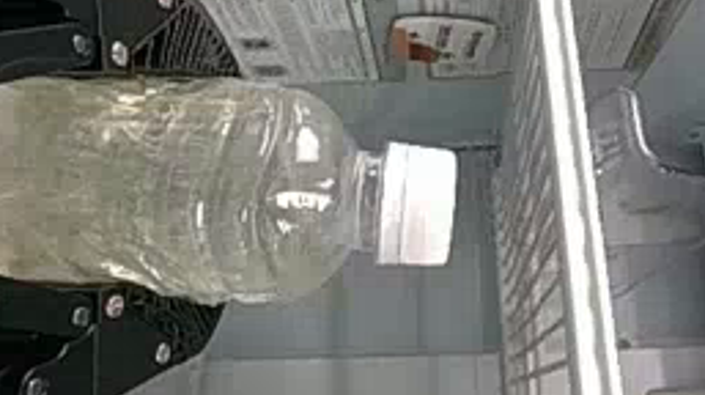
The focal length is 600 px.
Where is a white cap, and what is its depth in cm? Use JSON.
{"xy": [418, 201], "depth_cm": 14.8}
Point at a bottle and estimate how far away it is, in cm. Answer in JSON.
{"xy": [196, 187], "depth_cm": 13.1}
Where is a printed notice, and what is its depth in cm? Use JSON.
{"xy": [289, 12], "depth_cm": 37.4}
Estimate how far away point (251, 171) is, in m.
0.13
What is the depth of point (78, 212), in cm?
13.0
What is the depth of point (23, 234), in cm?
13.1
